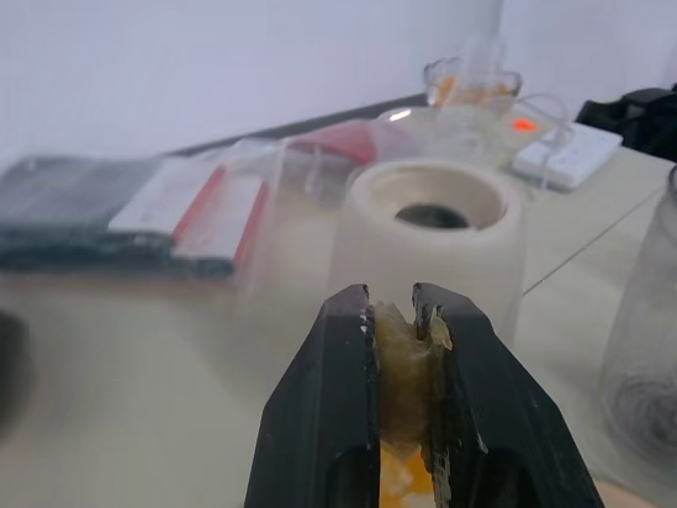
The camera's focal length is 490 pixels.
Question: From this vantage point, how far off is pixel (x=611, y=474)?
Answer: Approximately 0.298 m.

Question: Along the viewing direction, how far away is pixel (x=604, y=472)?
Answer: About 0.298 m.

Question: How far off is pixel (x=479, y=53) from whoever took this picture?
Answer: It's 0.601 m away.

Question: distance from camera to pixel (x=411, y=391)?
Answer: Estimated at 0.075 m.

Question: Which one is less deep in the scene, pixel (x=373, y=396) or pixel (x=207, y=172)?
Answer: Pixel (x=373, y=396) is the nearer one.

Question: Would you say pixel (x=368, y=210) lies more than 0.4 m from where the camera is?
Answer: no

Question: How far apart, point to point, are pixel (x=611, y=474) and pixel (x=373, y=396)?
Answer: Approximately 0.313 m.

